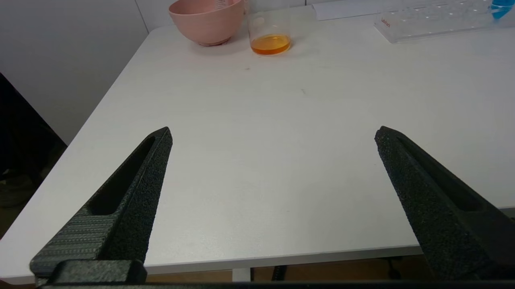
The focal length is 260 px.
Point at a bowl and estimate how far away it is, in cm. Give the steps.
Position in the image: (207, 20)
Edges: (174, 23), (242, 23)
Size in the image = 242 - 174 = 68 px
Actual size ~ 12.7 cm
Distance from the camera = focal length * actual size / size in the image = 260 * 12.7 / 68 = 48.6 cm
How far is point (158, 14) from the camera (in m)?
0.633
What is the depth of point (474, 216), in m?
0.071
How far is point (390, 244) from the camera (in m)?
0.204
